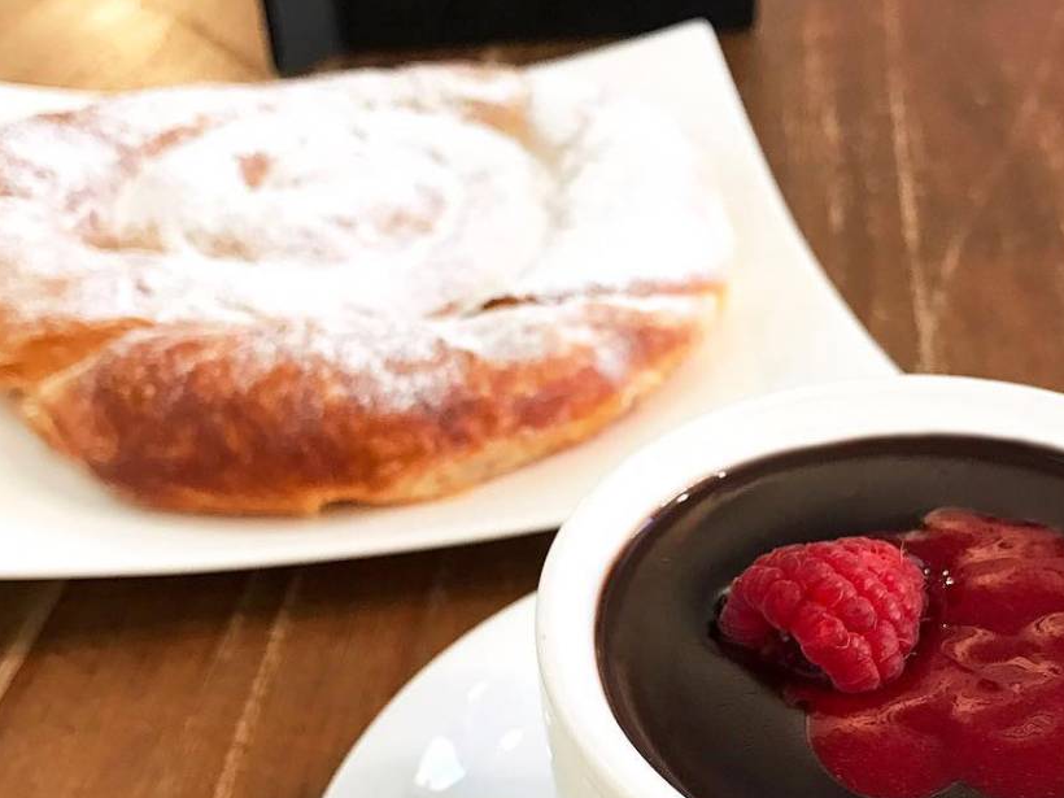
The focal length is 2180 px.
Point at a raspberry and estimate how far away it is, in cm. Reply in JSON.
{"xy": [829, 609], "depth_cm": 24.6}
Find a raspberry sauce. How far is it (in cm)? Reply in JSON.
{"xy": [1001, 672], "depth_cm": 24.5}
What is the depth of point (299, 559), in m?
0.349
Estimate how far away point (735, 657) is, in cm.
25.6
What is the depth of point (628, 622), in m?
0.259
